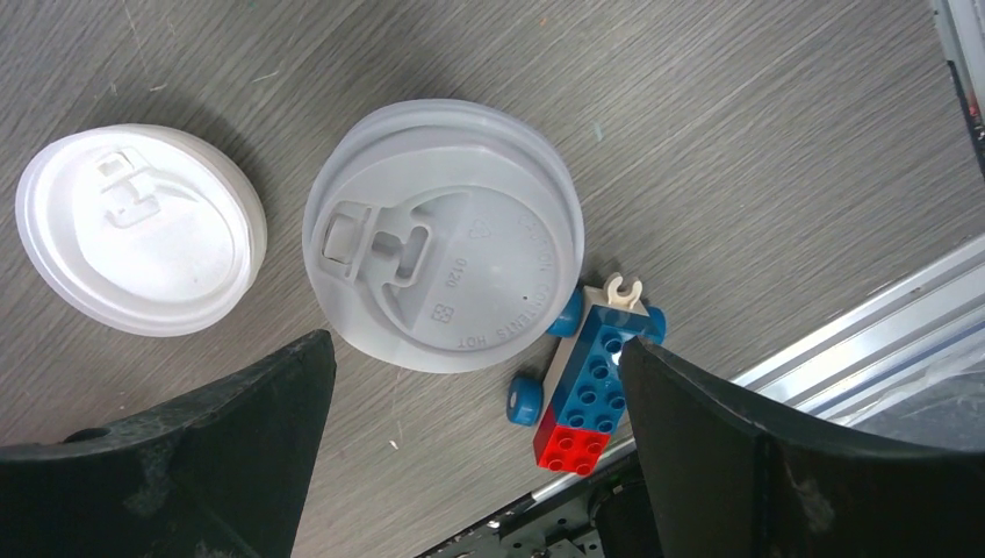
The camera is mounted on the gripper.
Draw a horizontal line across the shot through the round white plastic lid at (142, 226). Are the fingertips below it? yes
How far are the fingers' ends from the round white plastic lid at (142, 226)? about 16.9 cm
